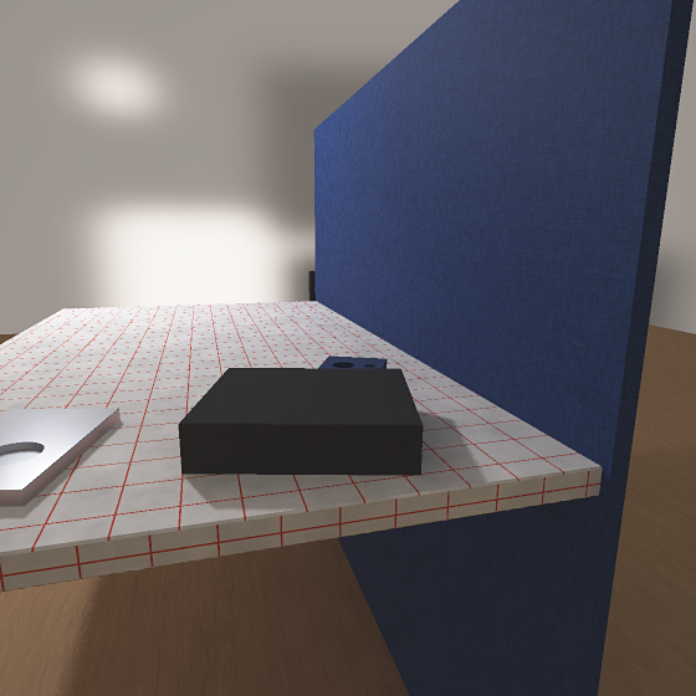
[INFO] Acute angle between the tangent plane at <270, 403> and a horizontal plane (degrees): 0 degrees
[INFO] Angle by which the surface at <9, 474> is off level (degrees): 0 degrees
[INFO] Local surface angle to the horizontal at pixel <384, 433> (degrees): 90 degrees
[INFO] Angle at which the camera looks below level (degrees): 13 degrees
